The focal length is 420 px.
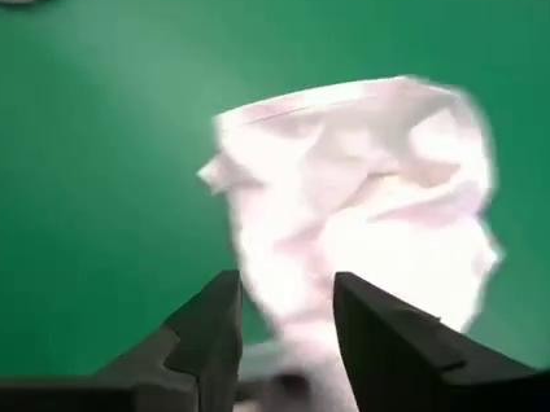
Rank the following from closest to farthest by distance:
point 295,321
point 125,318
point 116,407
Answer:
point 116,407 < point 295,321 < point 125,318

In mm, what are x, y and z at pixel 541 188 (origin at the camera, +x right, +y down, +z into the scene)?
(209, -14, 340)

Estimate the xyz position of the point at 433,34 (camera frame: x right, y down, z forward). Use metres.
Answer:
(0.132, -0.143, 0.359)

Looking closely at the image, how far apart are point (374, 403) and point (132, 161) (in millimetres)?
303

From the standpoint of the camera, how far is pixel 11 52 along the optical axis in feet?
1.158

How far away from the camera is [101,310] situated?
0.323m

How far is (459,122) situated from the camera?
0.896ft

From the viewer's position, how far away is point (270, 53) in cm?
35.5

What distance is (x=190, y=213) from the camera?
335mm

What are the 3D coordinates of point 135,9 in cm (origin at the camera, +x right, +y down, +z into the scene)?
(-12.2, -17.1, 36.0)

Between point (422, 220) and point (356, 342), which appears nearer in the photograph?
point (356, 342)

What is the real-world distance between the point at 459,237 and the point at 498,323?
0.106m

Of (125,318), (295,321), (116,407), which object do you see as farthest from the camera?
(125,318)

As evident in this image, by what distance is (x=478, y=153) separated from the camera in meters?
0.266

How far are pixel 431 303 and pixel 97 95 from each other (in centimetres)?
30.3

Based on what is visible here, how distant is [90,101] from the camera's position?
0.347 m

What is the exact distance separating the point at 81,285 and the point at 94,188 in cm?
7.9

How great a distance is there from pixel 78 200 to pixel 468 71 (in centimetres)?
33.8

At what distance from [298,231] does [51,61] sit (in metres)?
0.264

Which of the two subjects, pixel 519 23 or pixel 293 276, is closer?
pixel 293 276

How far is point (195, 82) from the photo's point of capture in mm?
351

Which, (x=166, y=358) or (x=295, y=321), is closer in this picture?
(x=166, y=358)

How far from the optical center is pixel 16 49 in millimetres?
353
